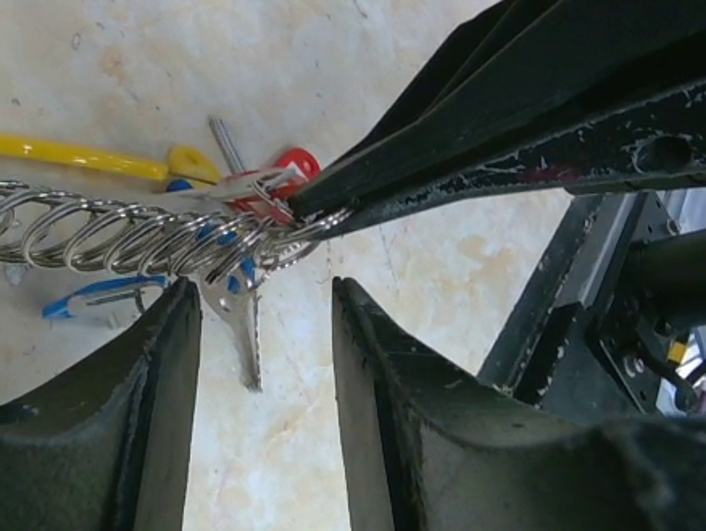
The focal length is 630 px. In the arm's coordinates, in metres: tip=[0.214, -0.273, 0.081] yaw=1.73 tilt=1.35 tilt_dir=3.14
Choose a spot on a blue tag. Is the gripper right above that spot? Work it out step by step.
Blue tag: pixel (102, 296)
Going straight down, the gripper lands at: (137, 347)
Error right in the image ≈ -0.016 m
Error up in the image ≈ 0.013 m
Image right, in the arm's axes = (cos(yaw), sin(yaw)) = (cos(1.73), sin(1.73)) = (-0.159, 0.987)
Image up, in the arm's axes = (-sin(yaw), cos(yaw)) = (-0.987, -0.159)
Move = error right × image right + error up × image up = -0.016 × (-0.159, 0.987) + 0.013 × (-0.987, -0.159) = (-0.010, -0.018) m
Target = tip + move = (0.214, -0.273) + (-0.010, -0.018) = (0.204, -0.291) m
Distance to move = √((-0.010)² + (-0.018)²) = 0.021 m
Lined up (within 0.02 m)? 0.021 ≥ 0.02, so no
